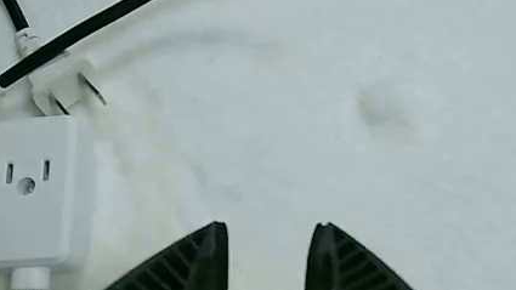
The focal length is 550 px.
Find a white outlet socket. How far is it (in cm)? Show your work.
Position in the image: (38, 191)
Edge pixels: (37, 117), (37, 266)
Size in the image = 266 − 117 = 149 px
Actual size ≈ 4.8 cm
Distance from the camera = focal length × actual size / size in the image = 550 × 4.8 / 149 = 17.7 cm
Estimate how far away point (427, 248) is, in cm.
17.7
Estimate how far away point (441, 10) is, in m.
0.20
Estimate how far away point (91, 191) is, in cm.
18.7
